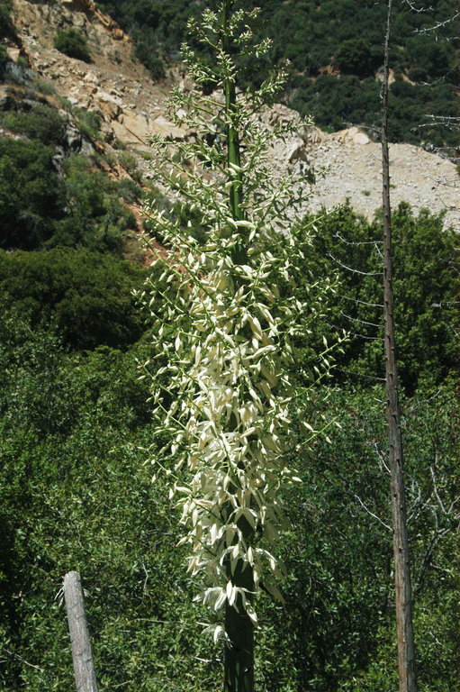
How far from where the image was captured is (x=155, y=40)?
59094 mm

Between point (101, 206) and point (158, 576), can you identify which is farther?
point (101, 206)

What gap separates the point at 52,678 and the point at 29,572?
1.96m

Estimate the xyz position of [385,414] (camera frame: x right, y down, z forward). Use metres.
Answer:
(2.15, 0.94, 9.12)

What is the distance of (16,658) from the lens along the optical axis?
609 cm

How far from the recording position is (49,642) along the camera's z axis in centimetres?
595

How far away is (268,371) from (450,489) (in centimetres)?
566

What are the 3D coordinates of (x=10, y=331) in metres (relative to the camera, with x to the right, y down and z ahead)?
(-5.12, -0.35, 15.41)

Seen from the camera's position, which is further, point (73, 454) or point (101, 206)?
point (101, 206)

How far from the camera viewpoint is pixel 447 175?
178 ft

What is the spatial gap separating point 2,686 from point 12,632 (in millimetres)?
943

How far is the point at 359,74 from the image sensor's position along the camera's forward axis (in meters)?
64.6

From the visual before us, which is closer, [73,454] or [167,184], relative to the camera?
[167,184]

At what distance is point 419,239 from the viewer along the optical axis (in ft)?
62.4

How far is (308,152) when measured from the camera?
55969 mm

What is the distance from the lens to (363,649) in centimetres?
587

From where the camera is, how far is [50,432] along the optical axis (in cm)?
1173

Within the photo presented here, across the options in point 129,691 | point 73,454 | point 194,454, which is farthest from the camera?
point 73,454

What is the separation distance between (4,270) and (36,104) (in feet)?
59.1

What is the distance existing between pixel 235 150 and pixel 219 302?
2.84 ft

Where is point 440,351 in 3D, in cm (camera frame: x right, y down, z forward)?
(557, 15, 1752)

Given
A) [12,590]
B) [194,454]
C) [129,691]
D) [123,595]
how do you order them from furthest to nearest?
[12,590], [123,595], [129,691], [194,454]

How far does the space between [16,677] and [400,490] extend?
4.51 meters
